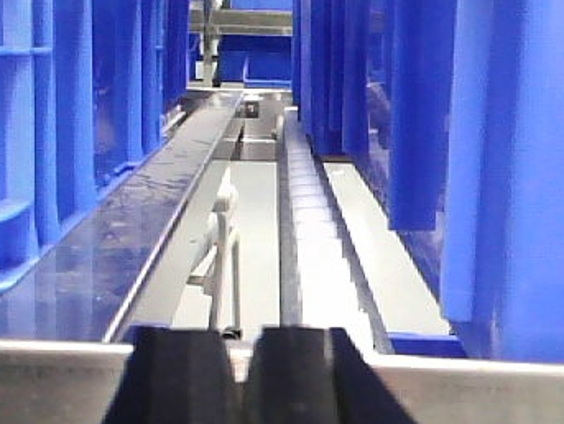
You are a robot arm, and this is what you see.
From where this photo was taken, how far away is pixel 553,398?
20.7 centimeters
Less than 10 centimeters from the camera: is that where pixel 527,199 is? Reply YES or NO.
NO
How far into the scene is pixel 56,81, counting from the camera?
32.7 centimeters
Say the depth of pixel 425,181.
33.8 centimeters
Pixel 459,150 — depth?
23.5 centimeters
Say the depth of pixel 56,91.
32.7 centimeters
depth from camera for pixel 170,235
37.5 centimeters
